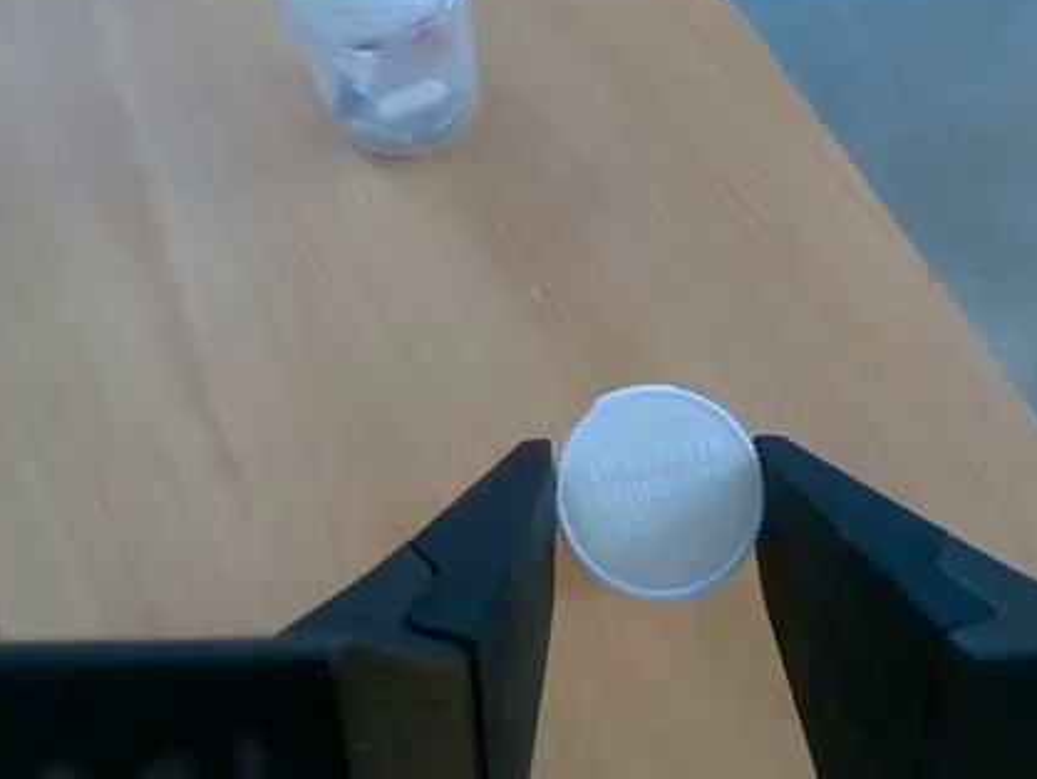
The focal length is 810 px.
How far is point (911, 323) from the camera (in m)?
0.166
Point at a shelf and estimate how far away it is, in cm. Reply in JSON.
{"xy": [150, 311], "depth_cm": 16.1}
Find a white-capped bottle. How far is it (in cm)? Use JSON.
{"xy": [661, 494], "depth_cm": 9.7}
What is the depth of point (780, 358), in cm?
16.2
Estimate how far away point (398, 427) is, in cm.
15.7
